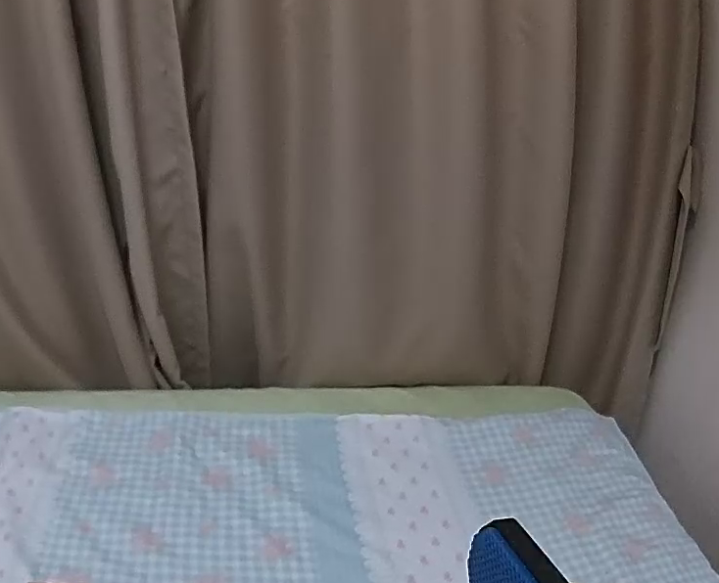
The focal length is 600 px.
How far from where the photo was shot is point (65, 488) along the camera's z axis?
0.751m

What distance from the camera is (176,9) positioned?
0.841 meters

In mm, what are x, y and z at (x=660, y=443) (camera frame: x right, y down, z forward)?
(627, 281, 1087)

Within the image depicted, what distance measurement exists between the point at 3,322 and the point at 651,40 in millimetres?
1284

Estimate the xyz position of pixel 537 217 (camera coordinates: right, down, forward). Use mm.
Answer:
(321, -134, 1040)

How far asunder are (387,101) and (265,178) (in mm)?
235

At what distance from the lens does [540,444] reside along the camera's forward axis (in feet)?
3.155

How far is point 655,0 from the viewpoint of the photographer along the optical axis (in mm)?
918

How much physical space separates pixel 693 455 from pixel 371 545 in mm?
671

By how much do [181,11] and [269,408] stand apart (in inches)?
26.40

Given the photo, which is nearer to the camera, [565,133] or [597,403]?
[565,133]

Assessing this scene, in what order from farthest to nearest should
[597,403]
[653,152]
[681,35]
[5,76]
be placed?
[597,403] > [653,152] > [681,35] > [5,76]

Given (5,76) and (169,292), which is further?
(169,292)

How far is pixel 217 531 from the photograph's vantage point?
733 mm

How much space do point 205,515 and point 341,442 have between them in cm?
25.3

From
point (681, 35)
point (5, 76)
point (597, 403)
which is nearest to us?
point (5, 76)

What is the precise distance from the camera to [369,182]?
0.947 meters

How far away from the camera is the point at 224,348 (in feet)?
3.706

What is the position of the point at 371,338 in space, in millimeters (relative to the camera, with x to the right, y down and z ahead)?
(22, 81, 1051)

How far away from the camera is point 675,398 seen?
106.2 cm

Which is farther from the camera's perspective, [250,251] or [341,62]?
[250,251]

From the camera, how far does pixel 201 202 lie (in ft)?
3.283

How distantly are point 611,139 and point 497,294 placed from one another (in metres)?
0.361
